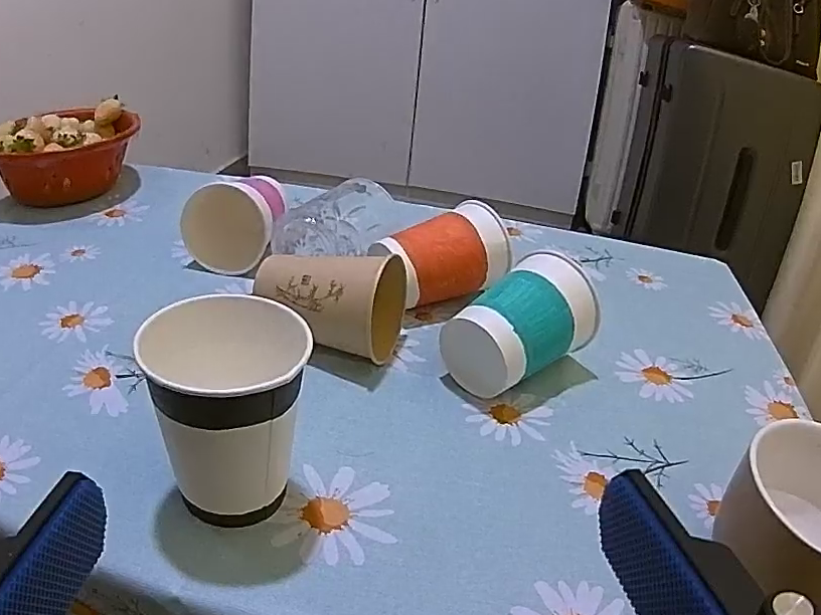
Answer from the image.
With respect to the beige mug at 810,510, the black-and-white paper cup at 223,361 is positioned to the left in the frame.
The brown paper cup at 352,301 lies, in relation to the beige mug, on the left side of it in the image.
The vertical direction in the picture that takes the beige mug to the teal-banded cup at 536,316 is up.
To reach the teal-banded cup at 536,316, the beige mug would have to move horizontally in the image, toward the left.
In this shot, the vertical image direction of the brown paper cup at 352,301 with respect to the beige mug is up.
the depth move for the teal-banded cup at 536,316 to reach the beige mug, relative to the camera, is closer
Along the camera's depth axis, the beige mug relative to the brown paper cup at 352,301 is closer.
